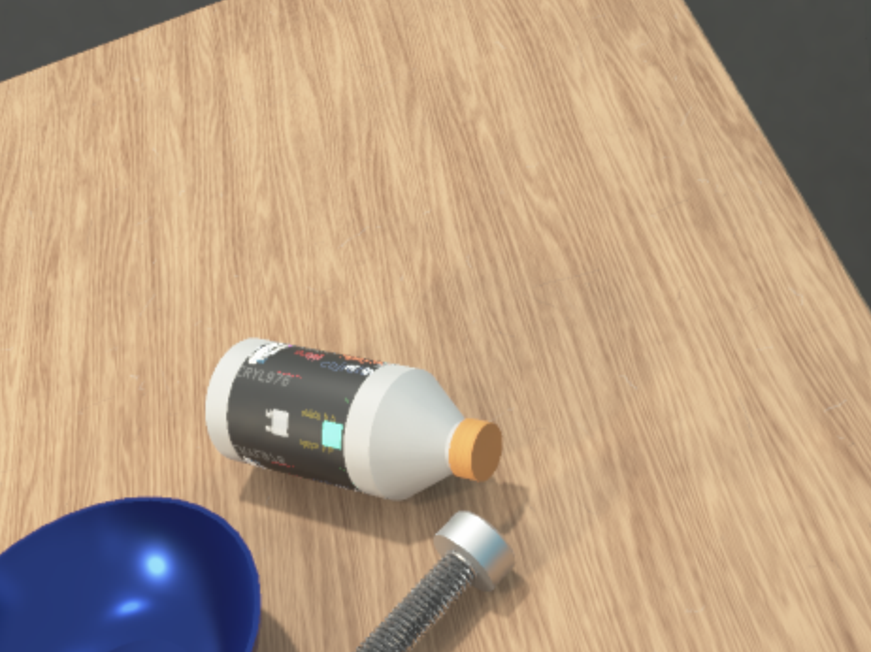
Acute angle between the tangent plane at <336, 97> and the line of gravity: 90°
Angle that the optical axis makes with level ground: 40°
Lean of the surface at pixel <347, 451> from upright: 30°
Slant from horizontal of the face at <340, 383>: 3°
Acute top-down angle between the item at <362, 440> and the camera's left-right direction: 29°
